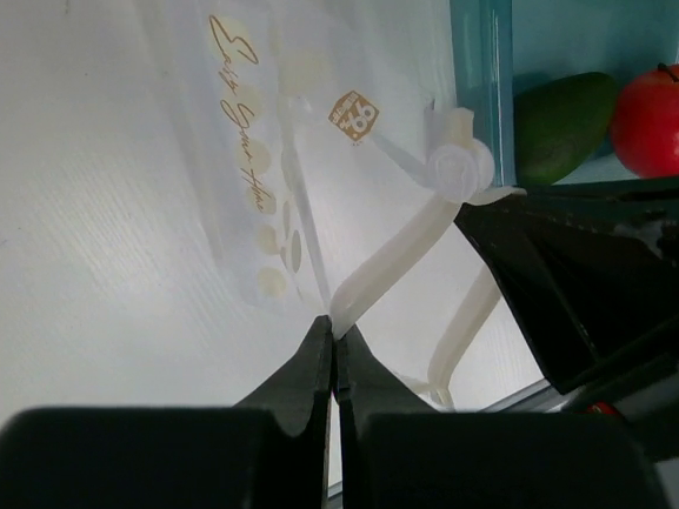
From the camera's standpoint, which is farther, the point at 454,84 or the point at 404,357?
the point at 404,357

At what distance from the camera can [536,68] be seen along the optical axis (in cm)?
31.6

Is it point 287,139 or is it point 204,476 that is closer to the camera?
point 204,476

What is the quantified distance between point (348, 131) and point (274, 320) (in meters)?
0.140

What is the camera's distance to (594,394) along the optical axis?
0.448 feet

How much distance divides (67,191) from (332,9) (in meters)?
0.182

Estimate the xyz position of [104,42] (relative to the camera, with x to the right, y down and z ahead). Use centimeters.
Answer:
(-12.2, -11.0, 23.9)

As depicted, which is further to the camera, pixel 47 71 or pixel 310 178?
pixel 310 178

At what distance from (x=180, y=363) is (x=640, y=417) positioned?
27.5cm

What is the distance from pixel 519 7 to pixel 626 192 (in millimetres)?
216

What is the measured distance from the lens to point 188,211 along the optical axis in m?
0.282

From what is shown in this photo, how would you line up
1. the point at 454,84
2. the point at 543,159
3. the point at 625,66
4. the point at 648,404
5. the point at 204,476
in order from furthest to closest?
the point at 625,66, the point at 454,84, the point at 543,159, the point at 648,404, the point at 204,476

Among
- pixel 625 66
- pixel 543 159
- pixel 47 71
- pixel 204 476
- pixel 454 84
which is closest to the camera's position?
pixel 204 476

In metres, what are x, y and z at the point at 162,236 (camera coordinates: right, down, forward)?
(-0.108, -0.011, 0.283)

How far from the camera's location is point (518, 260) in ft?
0.521

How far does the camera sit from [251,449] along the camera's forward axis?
0.101 feet

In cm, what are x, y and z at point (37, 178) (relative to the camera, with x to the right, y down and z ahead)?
(-16.6, -4.2, 25.2)

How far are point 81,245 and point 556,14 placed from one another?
1.104 ft

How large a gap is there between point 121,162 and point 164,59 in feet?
0.203

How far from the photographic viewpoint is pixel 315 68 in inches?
10.80

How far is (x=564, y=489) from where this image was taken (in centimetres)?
2.9

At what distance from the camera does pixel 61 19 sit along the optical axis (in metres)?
0.231

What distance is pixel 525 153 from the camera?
0.276 metres
